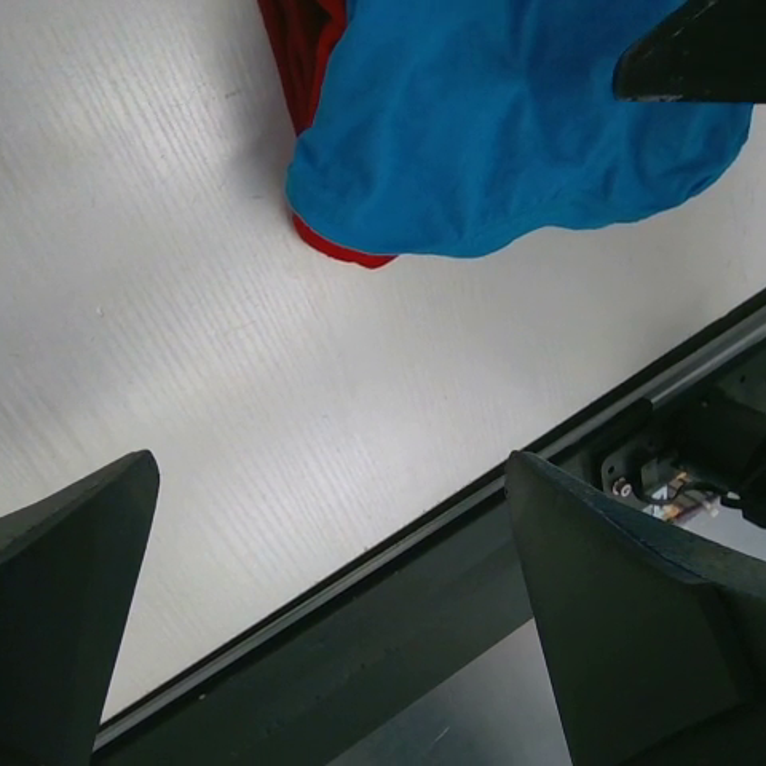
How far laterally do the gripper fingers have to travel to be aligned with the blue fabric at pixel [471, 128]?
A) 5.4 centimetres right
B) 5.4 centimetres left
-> A
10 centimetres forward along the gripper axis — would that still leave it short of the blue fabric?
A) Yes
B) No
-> A
